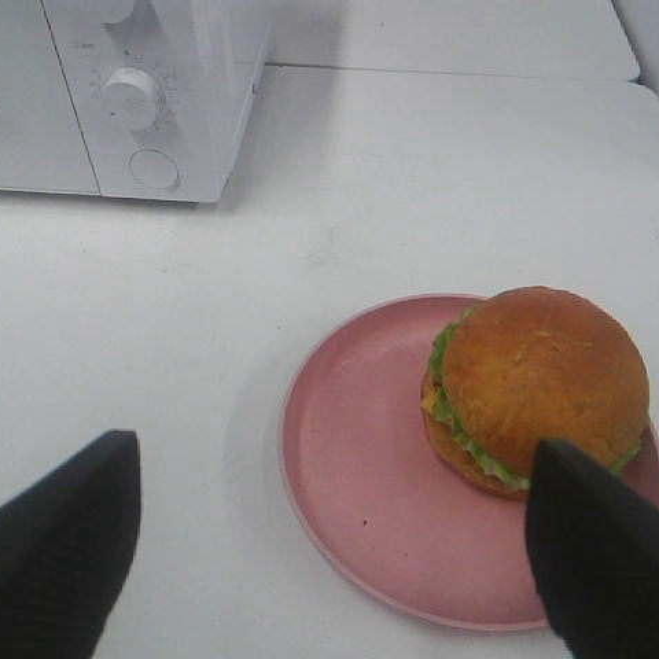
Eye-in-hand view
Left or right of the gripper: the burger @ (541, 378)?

right

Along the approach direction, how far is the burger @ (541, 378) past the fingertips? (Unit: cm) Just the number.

17.0

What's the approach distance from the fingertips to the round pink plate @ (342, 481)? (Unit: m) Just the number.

0.219

